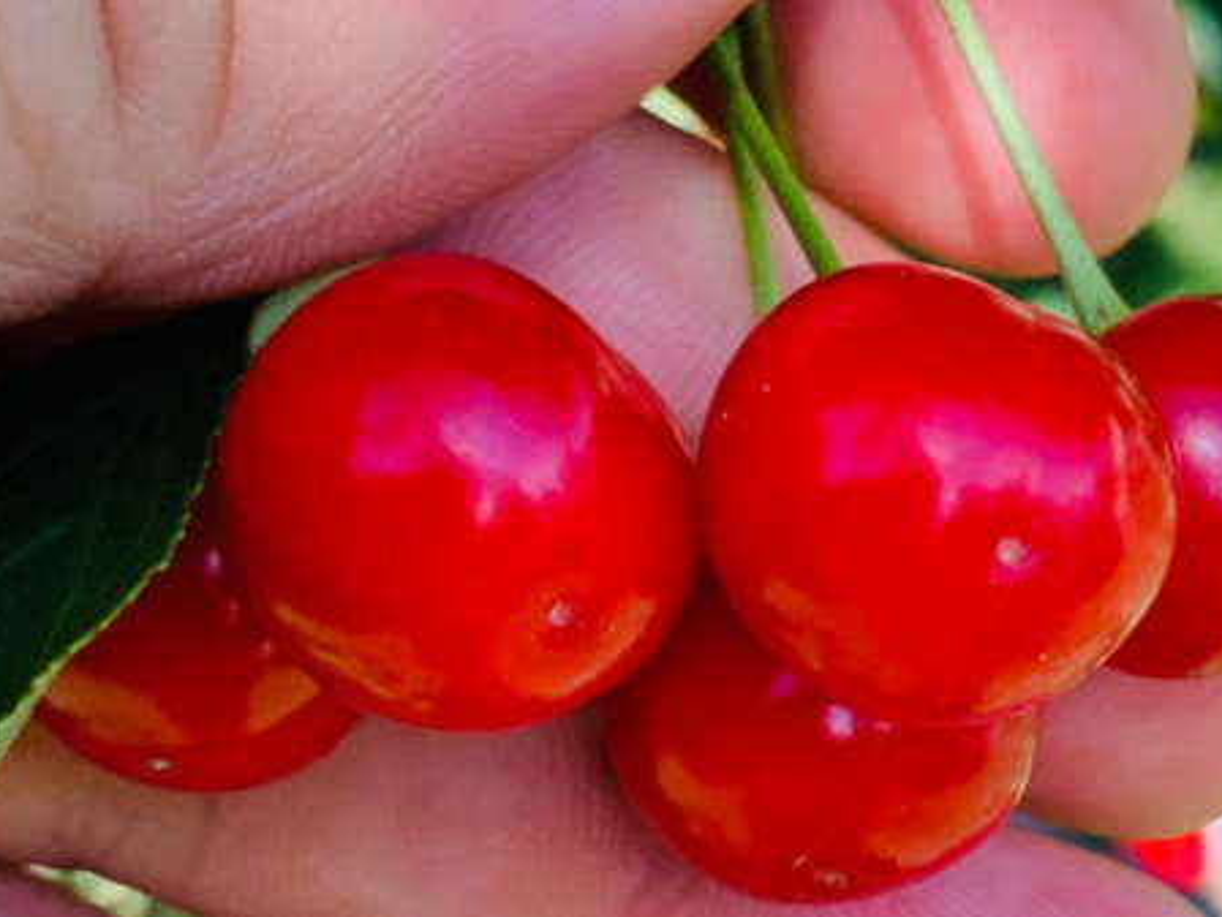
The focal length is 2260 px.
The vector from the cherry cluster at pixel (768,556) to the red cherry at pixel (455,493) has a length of 1.2 cm.
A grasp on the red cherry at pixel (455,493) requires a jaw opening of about 1.9 cm.
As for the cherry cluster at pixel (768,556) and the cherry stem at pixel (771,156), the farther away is the cherry stem.
